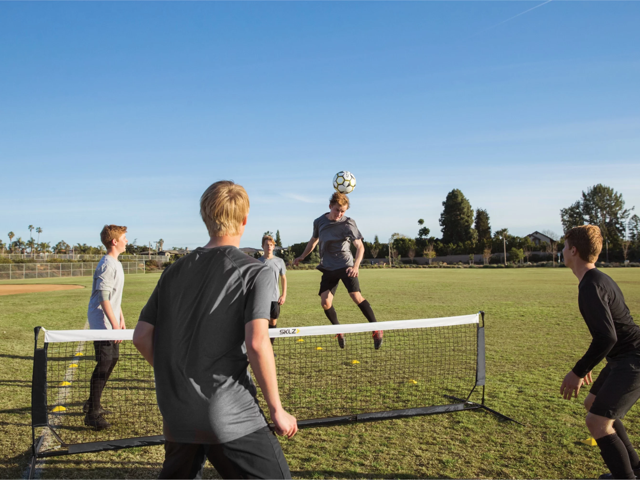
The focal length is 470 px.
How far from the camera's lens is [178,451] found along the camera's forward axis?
2.29 meters

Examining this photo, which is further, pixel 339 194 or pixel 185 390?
pixel 339 194

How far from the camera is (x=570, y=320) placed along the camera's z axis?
44.5 feet

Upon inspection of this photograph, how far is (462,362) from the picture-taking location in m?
8.29

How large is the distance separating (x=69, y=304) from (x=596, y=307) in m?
20.8

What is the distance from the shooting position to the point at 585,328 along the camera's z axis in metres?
12.3

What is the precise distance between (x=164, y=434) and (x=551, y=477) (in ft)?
11.0

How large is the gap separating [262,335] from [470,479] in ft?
9.14

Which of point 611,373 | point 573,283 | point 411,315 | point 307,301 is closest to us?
point 611,373

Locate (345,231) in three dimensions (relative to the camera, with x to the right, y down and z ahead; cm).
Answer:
(43, -13, 780)

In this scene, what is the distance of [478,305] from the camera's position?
1802cm

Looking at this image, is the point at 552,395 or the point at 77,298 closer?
the point at 552,395

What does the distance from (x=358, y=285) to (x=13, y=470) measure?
531cm

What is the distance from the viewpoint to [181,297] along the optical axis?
232 centimetres

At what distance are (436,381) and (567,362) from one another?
2.83 m

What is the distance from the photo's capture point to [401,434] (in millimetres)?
4979

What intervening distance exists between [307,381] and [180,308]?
507cm

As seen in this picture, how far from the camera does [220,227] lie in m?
2.40

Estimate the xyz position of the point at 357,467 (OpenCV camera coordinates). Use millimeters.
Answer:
(329, 2018, 4178)

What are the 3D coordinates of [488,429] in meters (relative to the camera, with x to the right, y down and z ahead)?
(1.82, 2.04, 5.07)

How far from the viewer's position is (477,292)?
24023 millimetres

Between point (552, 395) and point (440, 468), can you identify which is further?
point (552, 395)

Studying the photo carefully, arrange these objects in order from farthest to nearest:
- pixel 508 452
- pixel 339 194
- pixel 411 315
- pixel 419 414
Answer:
pixel 411 315 > pixel 339 194 > pixel 419 414 > pixel 508 452
